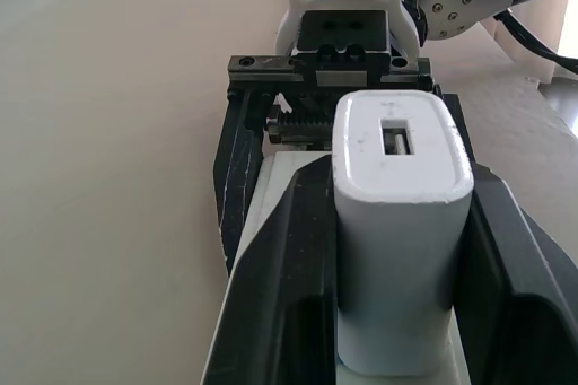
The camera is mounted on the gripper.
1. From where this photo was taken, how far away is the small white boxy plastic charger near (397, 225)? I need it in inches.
About 2.7 inches
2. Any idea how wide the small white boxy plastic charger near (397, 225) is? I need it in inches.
About 0.8 inches
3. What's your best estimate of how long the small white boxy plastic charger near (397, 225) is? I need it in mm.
About 57 millimetres
